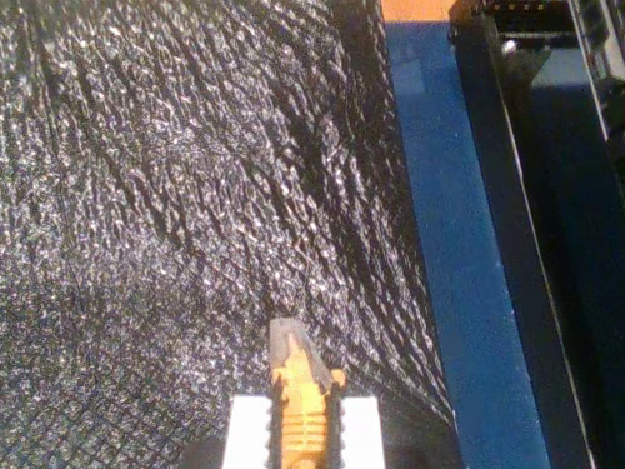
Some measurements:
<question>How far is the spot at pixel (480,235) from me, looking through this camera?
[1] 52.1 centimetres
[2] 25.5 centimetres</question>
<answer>[1]</answer>
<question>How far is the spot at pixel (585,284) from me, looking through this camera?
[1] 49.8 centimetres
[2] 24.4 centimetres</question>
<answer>[1]</answer>
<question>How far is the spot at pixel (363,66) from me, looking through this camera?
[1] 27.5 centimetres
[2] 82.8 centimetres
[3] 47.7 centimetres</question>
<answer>[3]</answer>
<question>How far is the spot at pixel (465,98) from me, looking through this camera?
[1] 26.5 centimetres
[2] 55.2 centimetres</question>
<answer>[2]</answer>
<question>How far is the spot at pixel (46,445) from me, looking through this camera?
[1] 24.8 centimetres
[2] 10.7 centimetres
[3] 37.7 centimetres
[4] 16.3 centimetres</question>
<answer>[3]</answer>
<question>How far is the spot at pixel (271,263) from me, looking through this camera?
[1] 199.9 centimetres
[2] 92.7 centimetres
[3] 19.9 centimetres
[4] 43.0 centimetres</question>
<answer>[4]</answer>
